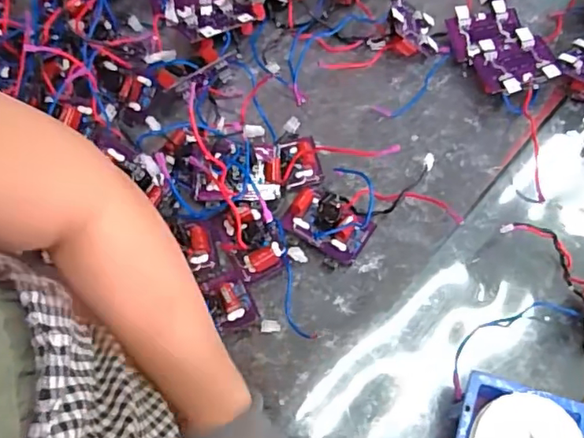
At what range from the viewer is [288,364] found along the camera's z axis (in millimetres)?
586

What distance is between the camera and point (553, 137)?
2.231ft

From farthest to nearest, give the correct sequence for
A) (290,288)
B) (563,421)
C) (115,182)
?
(290,288)
(563,421)
(115,182)

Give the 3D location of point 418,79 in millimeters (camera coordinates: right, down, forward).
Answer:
(168, -184, 719)

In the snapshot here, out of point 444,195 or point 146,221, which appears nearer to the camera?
point 146,221

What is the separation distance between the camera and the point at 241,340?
60.0 cm

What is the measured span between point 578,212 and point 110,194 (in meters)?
0.53

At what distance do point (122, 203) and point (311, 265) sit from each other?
289 millimetres

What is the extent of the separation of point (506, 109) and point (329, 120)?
227 mm

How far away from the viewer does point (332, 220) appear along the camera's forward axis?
1.994 ft

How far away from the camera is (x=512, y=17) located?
0.71 m

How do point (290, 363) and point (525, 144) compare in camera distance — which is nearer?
point (290, 363)

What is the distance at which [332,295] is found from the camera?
61.5cm

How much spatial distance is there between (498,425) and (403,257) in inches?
8.62

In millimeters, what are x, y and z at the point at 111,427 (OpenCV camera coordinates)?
(-103, 120, 323)

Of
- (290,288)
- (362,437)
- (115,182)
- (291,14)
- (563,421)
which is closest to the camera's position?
(115,182)

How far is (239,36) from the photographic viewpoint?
75.0 centimetres

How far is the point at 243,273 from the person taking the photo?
0.62 metres

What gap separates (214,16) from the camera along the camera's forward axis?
0.74 metres

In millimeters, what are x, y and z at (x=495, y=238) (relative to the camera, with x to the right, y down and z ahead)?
(240, 23, 628)

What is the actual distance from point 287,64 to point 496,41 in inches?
10.74

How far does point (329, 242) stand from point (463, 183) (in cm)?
18.4

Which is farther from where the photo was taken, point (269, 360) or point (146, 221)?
point (269, 360)
